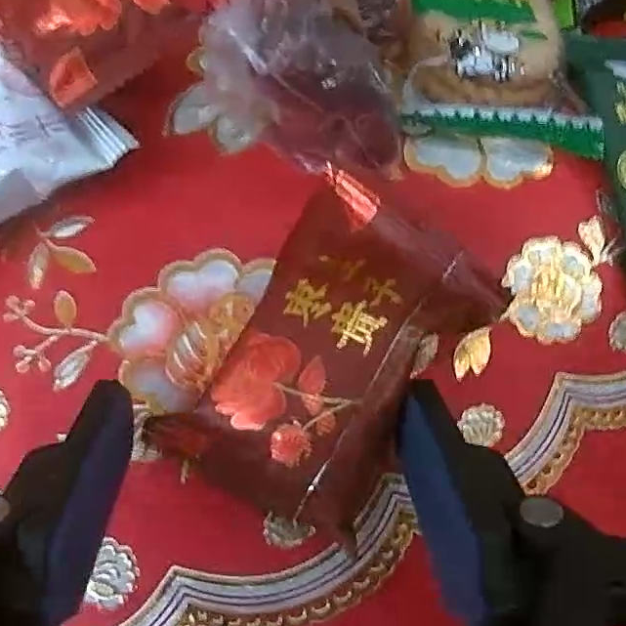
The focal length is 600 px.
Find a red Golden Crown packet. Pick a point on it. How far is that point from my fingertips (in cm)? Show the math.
Where the fingertips would meet: at (259, 393), depth ≈ 13.1 cm
Red Golden Crown packet: at (294, 423), depth ≈ 10.6 cm
Forward = object depth − fingertip depth = 10.6 − 13.1 = -2.5 cm
Right of the fingertips ≈ 0.6 cm
Down from the fingertips ≈ -0.1 cm
Total distance = √(forward² + right² + down²) = √((-2.5)² + 0.6² + (-0.1)²) = 2.6 cm
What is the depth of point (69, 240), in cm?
14.9
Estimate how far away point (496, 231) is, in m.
0.151
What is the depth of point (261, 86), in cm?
13.0
